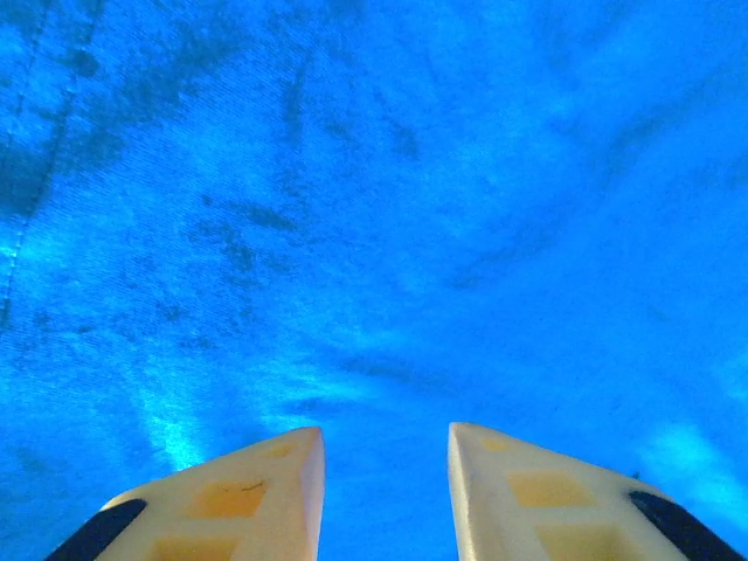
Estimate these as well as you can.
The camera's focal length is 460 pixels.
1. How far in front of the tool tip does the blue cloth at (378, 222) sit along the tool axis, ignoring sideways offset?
1.6 inches along the approach axis.
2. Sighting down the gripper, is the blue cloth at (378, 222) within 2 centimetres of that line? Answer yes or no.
No.
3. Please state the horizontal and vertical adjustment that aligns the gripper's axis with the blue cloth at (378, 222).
It's 0.1 inches left and 1.4 inches up in the gripper's frame.
